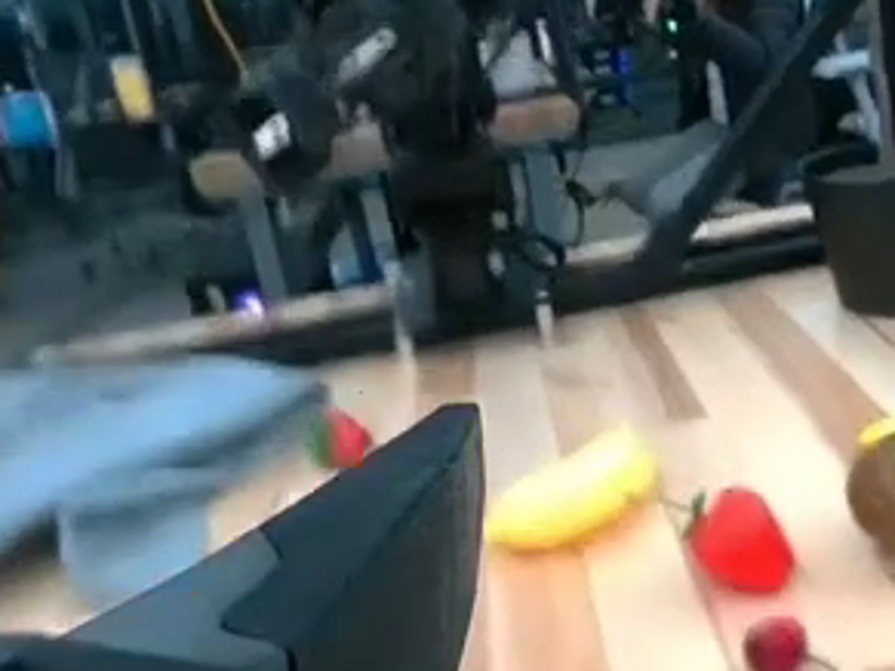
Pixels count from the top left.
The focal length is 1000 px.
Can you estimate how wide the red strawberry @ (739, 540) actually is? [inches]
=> 1.4 inches.
